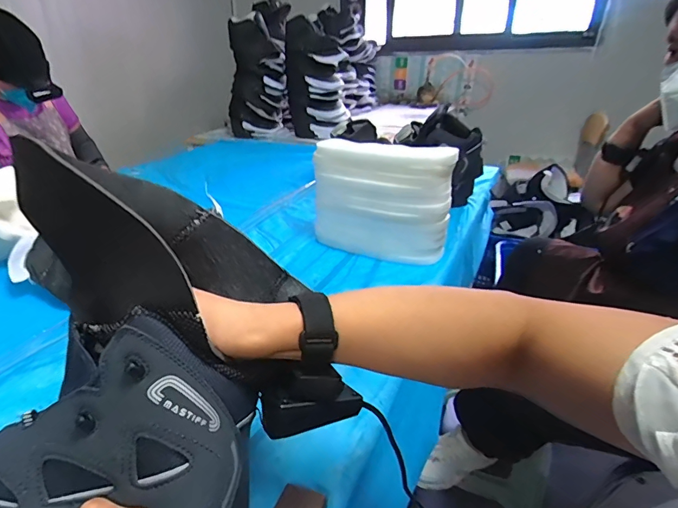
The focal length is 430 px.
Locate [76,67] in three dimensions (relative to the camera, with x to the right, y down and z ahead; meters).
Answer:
(-1.482, -1.049, 2.315)

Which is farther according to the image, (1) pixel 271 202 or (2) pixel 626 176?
(1) pixel 271 202

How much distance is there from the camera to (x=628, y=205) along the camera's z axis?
94.7 cm

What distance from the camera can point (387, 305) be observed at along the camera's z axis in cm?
31.8

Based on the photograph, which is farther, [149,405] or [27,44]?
[27,44]

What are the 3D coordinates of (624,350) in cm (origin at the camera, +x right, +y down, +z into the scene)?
(18.3, 6.2, 29.3)

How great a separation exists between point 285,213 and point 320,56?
0.963 m

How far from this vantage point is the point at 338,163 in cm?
82.3

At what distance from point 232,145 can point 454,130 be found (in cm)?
104.5

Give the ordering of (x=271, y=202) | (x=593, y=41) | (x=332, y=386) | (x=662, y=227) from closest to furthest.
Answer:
(x=332, y=386) → (x=662, y=227) → (x=271, y=202) → (x=593, y=41)

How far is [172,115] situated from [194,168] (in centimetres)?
137.7

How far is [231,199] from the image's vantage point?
1.192m

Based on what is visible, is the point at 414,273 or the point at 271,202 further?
the point at 271,202

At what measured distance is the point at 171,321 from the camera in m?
0.262

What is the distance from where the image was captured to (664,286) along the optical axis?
2.519 ft

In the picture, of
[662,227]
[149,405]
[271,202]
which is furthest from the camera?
[271,202]

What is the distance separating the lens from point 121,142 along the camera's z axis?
2.582 metres

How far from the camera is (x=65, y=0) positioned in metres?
2.132

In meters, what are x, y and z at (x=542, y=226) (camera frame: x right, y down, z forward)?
(0.888, -0.121, 1.970)

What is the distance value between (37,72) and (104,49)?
130.6 cm

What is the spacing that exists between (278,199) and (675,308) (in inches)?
34.60

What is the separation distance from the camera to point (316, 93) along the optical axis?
72.49 inches

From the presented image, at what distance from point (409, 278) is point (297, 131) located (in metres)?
1.327
